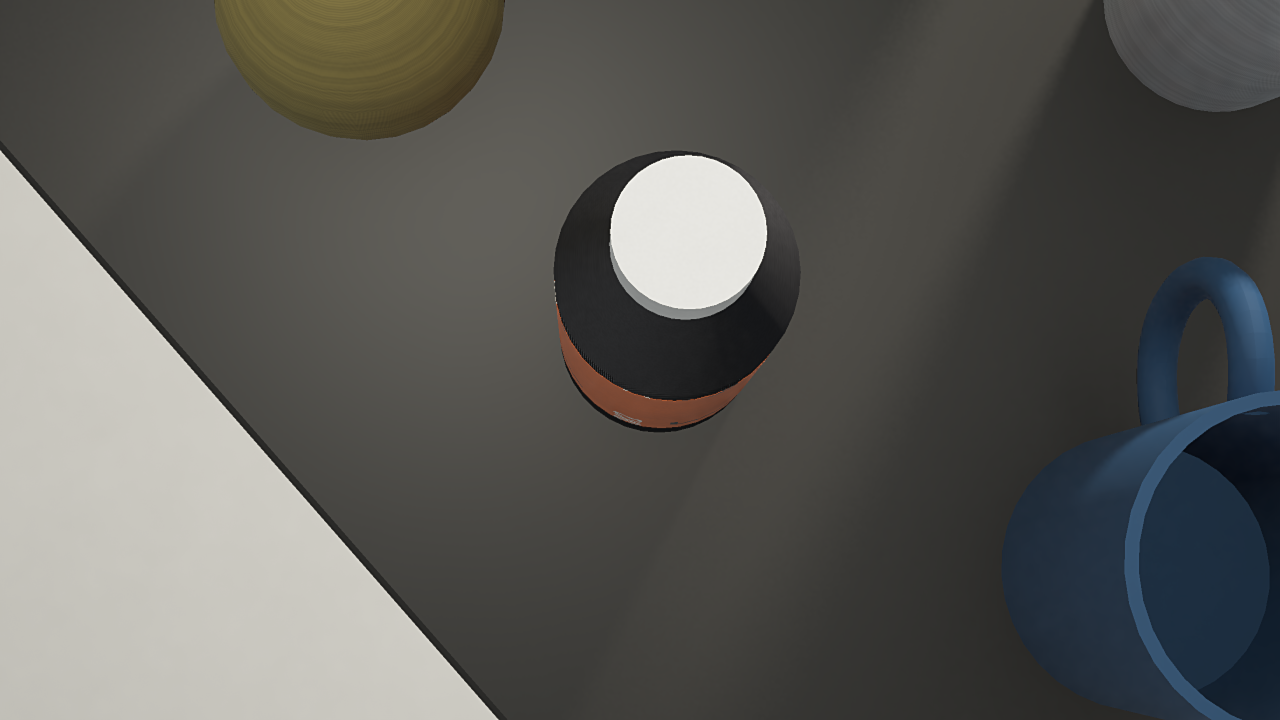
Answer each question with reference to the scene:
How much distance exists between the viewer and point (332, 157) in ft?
1.528

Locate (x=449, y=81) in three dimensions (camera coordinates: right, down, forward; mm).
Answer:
(-47, -69, 421)

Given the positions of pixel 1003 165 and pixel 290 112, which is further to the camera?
pixel 1003 165

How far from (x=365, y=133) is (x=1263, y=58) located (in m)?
0.219

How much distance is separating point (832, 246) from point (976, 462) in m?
0.070

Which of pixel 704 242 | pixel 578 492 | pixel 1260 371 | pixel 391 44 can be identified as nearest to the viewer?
pixel 704 242

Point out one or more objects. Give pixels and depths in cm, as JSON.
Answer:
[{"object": "mug", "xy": [1184, 534], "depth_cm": 45.6}]

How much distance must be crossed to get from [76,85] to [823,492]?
23.1cm

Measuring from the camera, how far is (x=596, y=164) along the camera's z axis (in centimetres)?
46.8

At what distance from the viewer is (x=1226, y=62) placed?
42.3cm

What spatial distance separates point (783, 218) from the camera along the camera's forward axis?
14.50 inches

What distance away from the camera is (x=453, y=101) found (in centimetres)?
43.2

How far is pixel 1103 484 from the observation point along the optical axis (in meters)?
0.384

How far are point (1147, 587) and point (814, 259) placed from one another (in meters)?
0.124

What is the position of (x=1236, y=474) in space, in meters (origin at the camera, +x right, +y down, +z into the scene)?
(0.157, 0.030, 0.449)

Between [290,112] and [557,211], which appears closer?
[290,112]

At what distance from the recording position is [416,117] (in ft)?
1.398

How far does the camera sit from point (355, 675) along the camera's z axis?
4.322ft
